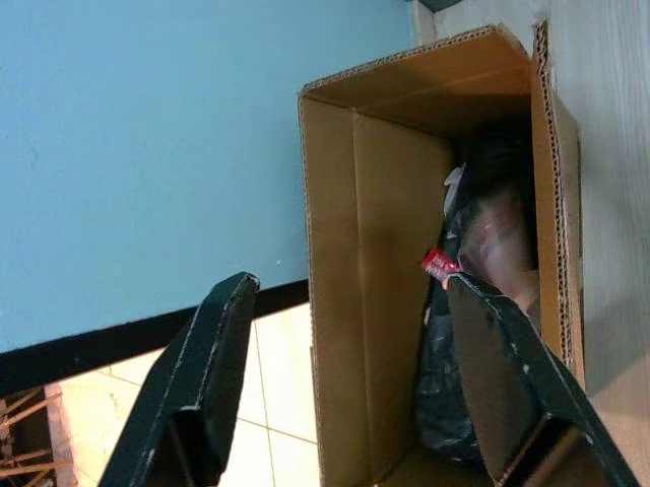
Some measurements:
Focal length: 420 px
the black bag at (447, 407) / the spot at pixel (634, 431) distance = 28.1 cm
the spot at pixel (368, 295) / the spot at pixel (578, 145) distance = 35.3 cm
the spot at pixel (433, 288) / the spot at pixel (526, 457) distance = 44.4 cm
